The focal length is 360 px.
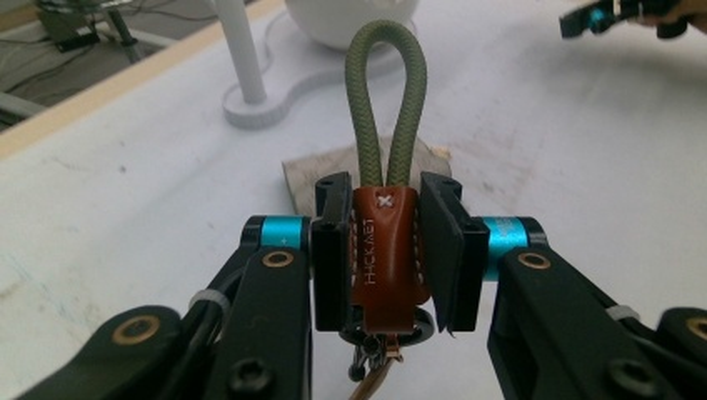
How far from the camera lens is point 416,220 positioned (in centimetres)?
10.7

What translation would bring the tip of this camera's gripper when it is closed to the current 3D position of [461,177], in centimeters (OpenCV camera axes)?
(7.2, -2.5, 16.2)

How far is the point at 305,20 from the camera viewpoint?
0.33 metres

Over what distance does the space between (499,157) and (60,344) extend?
31.5 cm

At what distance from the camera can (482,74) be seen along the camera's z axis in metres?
0.37

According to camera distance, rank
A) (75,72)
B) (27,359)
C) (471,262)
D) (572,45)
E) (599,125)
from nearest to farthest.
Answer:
(471,262) → (27,359) → (599,125) → (572,45) → (75,72)

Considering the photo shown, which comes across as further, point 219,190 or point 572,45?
point 572,45

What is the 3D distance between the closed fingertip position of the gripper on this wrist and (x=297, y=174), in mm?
139

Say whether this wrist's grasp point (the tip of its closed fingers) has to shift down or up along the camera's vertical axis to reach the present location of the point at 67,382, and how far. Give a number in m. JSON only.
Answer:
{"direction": "down", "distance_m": 0.017}

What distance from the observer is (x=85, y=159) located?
11.59 inches

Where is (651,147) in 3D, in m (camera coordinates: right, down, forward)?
(0.245, -0.044, 0.296)

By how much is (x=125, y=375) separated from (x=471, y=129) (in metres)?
0.31

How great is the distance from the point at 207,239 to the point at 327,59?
21.6 cm

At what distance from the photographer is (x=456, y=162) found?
0.940 ft

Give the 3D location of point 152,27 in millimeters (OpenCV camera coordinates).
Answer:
(-969, -833, 1730)

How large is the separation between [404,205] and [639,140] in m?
0.30

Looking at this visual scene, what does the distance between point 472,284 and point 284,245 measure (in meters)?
0.04

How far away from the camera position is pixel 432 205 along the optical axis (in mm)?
95

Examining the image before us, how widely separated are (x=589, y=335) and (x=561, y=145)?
287 millimetres

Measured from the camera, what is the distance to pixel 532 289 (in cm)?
6.6

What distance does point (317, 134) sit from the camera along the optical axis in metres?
0.31

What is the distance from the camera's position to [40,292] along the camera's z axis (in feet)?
0.72

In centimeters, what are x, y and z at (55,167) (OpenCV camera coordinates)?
(-24.0, -2.6, 28.9)

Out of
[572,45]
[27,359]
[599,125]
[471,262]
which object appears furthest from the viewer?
[572,45]

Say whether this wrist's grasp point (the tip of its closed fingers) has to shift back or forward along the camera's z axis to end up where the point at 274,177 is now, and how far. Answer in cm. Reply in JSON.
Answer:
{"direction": "forward", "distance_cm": 16.5}

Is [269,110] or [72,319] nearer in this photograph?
[72,319]

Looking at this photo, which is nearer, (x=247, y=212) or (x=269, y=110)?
(x=247, y=212)
